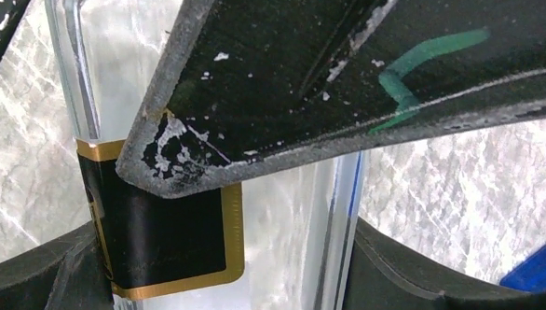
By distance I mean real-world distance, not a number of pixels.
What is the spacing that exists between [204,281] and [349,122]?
0.172 feet

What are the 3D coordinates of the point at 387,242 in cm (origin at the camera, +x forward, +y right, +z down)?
(10.0, 2.8, 2.1)

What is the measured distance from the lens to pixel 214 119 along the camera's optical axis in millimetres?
70

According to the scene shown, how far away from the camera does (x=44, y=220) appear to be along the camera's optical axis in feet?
0.758

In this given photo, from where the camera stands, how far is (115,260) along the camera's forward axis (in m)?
0.090

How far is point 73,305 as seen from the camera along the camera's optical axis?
8.4cm

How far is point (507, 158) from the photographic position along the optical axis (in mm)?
311

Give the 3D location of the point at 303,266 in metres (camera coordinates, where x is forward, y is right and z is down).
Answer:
(0.096, 0.007, 0.026)

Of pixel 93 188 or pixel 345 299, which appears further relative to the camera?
pixel 345 299

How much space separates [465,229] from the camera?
0.310 metres

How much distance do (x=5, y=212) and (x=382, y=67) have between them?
24.3 cm

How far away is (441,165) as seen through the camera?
29.7cm

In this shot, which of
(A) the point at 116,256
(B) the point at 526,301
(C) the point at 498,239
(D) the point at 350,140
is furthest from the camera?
(C) the point at 498,239

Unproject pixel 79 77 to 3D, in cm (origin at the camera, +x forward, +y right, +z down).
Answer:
(7.1, -3.5, -1.4)

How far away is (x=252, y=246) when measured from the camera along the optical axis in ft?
0.308

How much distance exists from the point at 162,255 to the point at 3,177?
7.38 inches

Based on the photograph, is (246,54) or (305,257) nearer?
(246,54)

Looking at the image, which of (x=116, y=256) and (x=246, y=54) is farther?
(x=116, y=256)

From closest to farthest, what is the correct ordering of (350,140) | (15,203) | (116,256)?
(350,140) → (116,256) → (15,203)

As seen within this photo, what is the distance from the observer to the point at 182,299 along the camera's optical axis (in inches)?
3.96

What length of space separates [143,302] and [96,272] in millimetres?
14

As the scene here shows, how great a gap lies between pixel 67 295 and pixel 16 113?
7.14 inches

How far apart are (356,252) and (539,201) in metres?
0.294
